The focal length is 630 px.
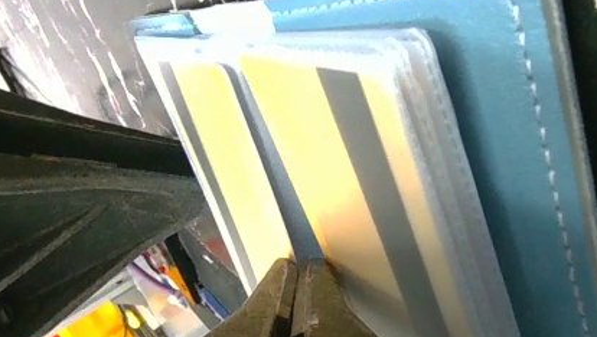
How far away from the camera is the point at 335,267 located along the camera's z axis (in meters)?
0.132

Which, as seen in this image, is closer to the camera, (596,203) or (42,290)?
(596,203)

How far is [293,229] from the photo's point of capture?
0.139 m

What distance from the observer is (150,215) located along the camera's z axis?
0.648 feet

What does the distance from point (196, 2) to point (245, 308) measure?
3.25 inches

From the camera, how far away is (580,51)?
0.070 metres

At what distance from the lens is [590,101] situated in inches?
2.83

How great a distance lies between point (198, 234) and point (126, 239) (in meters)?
0.107

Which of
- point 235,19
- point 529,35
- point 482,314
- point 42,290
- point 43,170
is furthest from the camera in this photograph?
point 42,290

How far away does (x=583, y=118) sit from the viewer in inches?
2.91

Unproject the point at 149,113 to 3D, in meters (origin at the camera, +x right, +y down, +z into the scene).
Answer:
(-0.060, -0.022, 0.256)

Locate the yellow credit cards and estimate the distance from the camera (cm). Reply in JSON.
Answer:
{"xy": [352, 169], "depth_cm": 10.2}

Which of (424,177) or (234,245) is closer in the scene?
(424,177)

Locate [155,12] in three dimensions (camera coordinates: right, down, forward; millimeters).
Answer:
(-42, -45, 187)

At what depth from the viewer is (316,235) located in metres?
0.131

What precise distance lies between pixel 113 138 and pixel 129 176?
2.4 centimetres

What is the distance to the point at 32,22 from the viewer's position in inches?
15.04

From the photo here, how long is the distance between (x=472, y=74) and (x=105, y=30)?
0.196 meters
